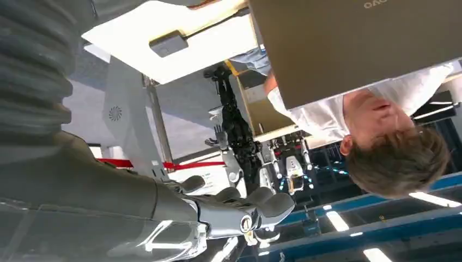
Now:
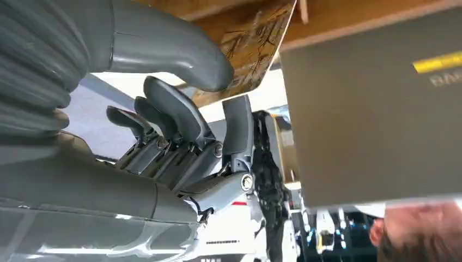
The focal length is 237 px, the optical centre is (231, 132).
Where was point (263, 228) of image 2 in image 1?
[242, 178]
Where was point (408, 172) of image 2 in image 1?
[352, 71]
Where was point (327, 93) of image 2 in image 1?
[291, 24]
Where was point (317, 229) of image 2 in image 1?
[288, 175]
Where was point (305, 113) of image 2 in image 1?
[276, 42]
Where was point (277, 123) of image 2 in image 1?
[240, 81]
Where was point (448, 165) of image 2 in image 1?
[375, 61]
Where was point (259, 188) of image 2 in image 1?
[232, 143]
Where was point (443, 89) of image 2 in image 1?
[375, 9]
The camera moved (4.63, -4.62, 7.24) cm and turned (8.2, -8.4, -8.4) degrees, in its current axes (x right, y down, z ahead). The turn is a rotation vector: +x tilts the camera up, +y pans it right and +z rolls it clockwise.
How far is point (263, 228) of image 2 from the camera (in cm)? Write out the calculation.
Match in image 1: (242, 178)
Lens distortion: small
With the camera's turn undone = (242, 178) rotated by (-8.2, 8.4, 8.4) degrees = (269, 219)
Parallax in y = 219 − 228 = -9 px, too small to triangulate
Depth by eye ≈ 187.4 cm
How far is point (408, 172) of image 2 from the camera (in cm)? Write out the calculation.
Match in image 1: (352, 71)
Lens distortion: small
With the camera's turn undone = (352, 71) rotated by (-8.2, 8.4, 8.4) degrees = (402, 124)
Parallax in y = 124 − 172 = -48 px
Pixels from centre = 124 − 132 = -8 px
Depth = (focal length × move down − pixels from centre × move ahead) ÷ parallax = (237 × (-4.62) − (-8) × 7.24) ÷ (-48) = (-1094.94 − (-57.92)) ÷ (-48) = -1037.02 ÷ (-48) = 21.6 cm
